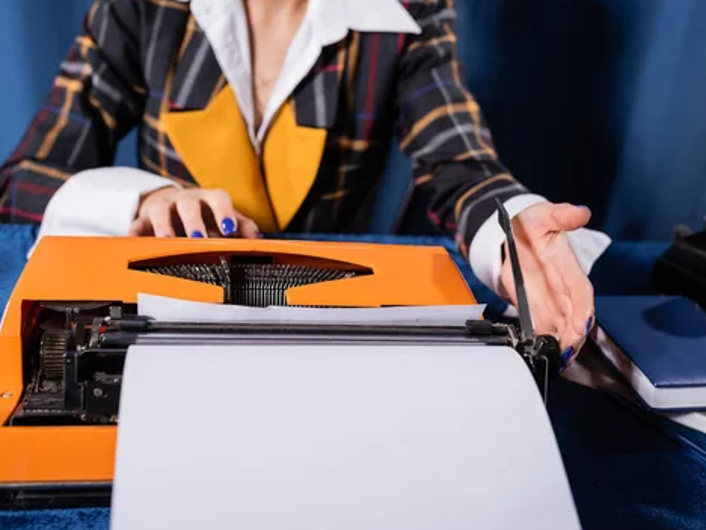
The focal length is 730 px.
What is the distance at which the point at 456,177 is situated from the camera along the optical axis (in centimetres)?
114

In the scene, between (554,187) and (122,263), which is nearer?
(122,263)

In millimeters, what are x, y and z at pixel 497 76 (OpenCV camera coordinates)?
(320, -419, 1603)

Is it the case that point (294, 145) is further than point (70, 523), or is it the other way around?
point (294, 145)

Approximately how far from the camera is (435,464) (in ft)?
1.50

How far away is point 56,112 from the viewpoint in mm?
1149

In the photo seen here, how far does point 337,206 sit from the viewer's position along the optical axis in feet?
4.54

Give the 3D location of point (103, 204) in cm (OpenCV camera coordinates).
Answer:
(-31, -8, 92)

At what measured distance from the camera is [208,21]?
3.83 ft

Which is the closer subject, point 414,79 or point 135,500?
point 135,500

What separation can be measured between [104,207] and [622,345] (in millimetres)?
632

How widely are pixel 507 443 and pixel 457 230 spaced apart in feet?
1.99

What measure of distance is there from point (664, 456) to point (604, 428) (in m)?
0.06

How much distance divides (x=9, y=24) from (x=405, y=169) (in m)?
0.86

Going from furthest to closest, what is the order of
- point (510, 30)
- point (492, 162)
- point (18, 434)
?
point (510, 30) → point (492, 162) → point (18, 434)

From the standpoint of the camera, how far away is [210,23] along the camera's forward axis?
1169 millimetres

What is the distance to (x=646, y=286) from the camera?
1.03 metres

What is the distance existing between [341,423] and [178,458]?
0.33 ft

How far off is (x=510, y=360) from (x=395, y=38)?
84 cm

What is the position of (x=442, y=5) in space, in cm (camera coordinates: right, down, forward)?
(16, -46, 127)

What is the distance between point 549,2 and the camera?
1.53 m

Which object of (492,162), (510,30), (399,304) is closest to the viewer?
(399,304)

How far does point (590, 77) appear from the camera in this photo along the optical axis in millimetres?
1609
